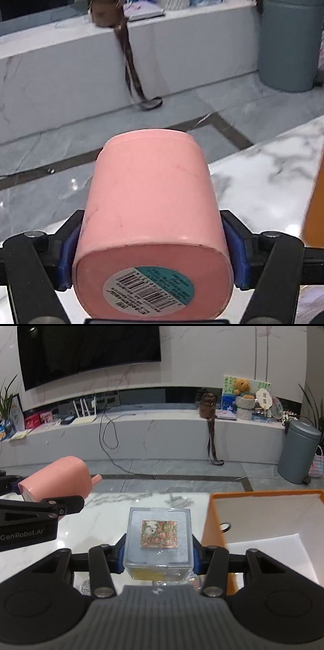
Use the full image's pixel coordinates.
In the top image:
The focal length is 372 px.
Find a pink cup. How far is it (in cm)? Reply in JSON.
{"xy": [153, 221], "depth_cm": 10.9}
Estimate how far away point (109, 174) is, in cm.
13.5
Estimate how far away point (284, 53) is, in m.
1.340
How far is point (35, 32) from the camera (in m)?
1.295
